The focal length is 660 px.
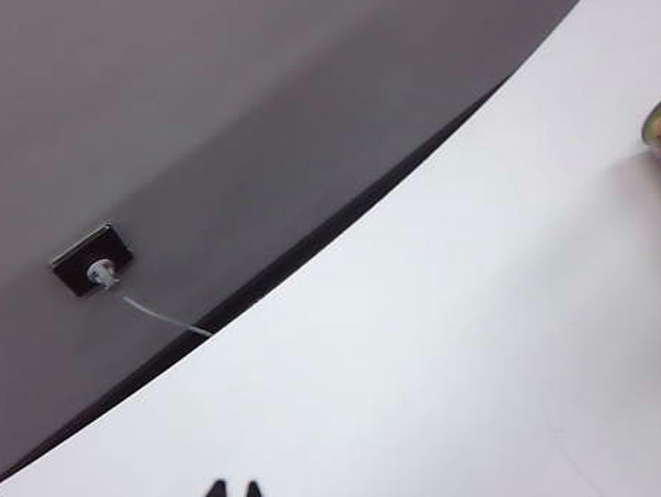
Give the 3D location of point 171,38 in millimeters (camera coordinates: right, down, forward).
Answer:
(-168, -221, 687)

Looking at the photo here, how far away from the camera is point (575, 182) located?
0.449 m

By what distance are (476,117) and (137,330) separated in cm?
65.2

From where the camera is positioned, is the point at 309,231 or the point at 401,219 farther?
the point at 309,231

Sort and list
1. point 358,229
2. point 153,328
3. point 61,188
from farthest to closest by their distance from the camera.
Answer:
1. point 153,328
2. point 61,188
3. point 358,229

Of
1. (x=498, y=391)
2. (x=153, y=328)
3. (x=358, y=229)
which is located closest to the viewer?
(x=498, y=391)

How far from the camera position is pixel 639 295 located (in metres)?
0.406

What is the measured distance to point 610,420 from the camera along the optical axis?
0.372m

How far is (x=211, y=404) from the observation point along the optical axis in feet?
1.307

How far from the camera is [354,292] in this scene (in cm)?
42.6

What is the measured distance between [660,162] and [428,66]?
63.2cm

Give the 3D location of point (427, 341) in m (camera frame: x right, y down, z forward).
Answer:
(0.059, 0.057, 0.405)

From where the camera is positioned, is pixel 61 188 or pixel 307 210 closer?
pixel 61 188

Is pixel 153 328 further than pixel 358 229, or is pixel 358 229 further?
pixel 153 328

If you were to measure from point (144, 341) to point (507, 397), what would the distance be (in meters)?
0.718

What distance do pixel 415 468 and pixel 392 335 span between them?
0.079m

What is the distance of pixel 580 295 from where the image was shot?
0.410m

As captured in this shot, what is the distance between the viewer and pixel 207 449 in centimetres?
38.6

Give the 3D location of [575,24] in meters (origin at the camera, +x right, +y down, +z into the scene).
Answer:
(0.187, -0.172, 0.517)

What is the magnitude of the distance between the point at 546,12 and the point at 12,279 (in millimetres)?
967

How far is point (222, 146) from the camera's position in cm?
84.4

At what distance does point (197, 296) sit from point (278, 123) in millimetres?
302

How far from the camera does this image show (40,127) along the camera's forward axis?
64.9cm
